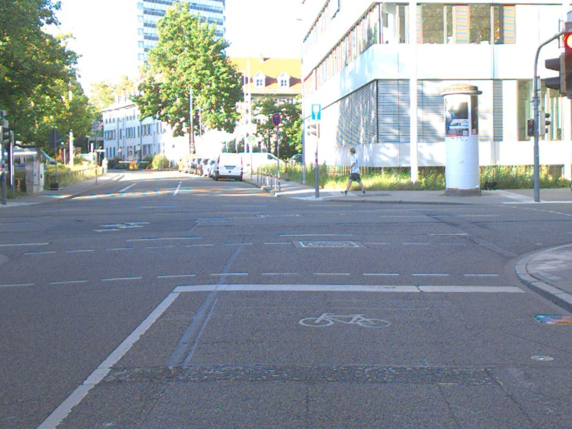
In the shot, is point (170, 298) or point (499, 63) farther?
point (499, 63)

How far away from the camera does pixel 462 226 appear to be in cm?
2046

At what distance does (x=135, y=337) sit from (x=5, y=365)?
119 cm

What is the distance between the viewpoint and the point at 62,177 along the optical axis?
187ft

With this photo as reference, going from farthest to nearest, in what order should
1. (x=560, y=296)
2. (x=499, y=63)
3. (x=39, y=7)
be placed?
(x=499, y=63)
(x=39, y=7)
(x=560, y=296)

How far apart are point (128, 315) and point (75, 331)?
0.88 m

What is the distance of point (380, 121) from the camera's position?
153ft

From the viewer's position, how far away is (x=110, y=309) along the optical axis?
10.2 m

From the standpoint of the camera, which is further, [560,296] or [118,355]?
[560,296]

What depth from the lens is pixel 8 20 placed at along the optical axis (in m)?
36.0

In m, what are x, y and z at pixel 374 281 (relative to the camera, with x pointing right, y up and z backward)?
(1.14, -0.82, -11.87)

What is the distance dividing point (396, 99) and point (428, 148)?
2.87 metres

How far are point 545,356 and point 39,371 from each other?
402 centimetres

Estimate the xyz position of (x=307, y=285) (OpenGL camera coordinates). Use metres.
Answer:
(0.28, -0.84, -11.54)

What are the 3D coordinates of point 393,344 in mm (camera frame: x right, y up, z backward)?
(923, -1062, -7947)

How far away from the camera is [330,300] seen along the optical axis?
10.4 meters

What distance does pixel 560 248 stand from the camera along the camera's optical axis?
1568cm

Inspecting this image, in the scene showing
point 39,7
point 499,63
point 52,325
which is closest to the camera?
point 52,325

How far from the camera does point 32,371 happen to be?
7292 mm

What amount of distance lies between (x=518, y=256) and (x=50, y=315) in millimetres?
7922

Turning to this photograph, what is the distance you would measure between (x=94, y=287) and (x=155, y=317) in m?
2.90

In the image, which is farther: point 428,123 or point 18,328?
point 428,123

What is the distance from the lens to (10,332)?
9080mm
